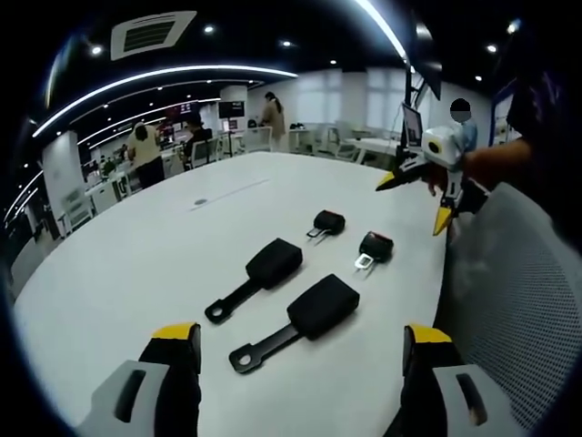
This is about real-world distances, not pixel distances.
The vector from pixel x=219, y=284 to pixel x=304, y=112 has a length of 218 inches.
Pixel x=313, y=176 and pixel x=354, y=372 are 24 inches apart.
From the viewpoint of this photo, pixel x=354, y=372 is 6 inches away.
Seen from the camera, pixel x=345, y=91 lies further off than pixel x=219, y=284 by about 138 inches.
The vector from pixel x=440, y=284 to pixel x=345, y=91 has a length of 202 inches.
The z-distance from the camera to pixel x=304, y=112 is 182 inches.
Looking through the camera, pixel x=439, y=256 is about 12 inches away.
